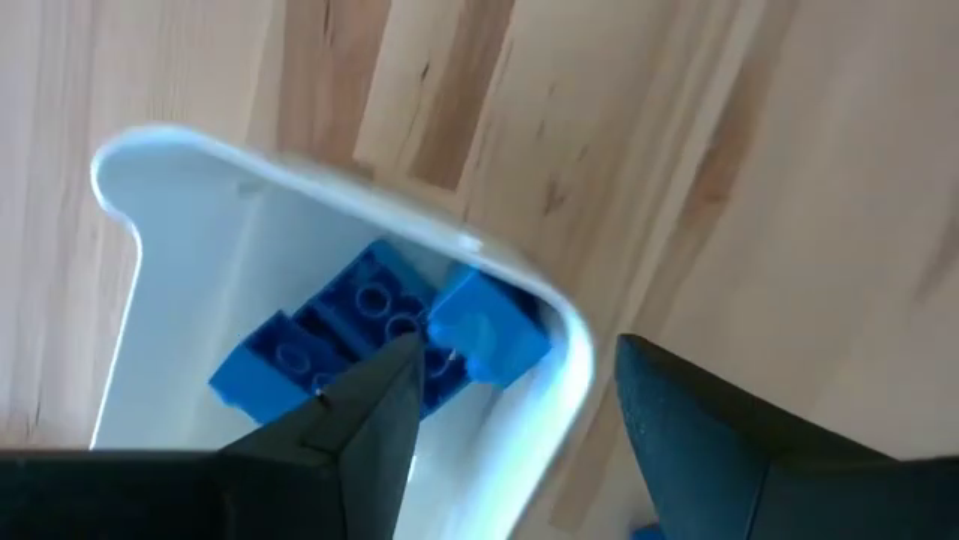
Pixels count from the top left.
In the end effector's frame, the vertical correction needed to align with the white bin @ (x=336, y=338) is 3 cm down.
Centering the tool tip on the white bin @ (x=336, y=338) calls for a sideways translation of 6 cm to the left.
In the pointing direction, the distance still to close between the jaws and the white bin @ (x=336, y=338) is 6 cm.
